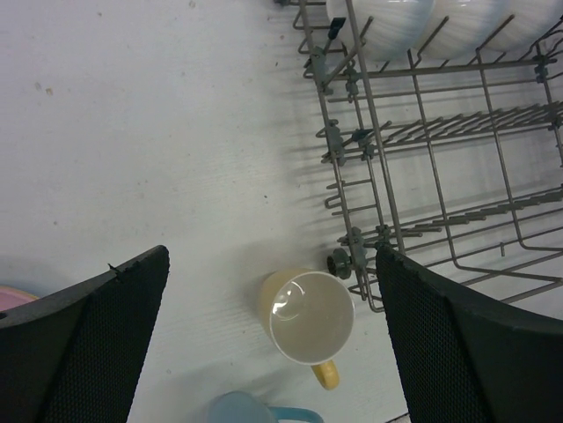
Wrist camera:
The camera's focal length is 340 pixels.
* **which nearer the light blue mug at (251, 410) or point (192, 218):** the light blue mug at (251, 410)
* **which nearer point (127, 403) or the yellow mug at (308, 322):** point (127, 403)
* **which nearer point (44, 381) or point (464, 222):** point (44, 381)
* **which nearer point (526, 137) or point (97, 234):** point (97, 234)
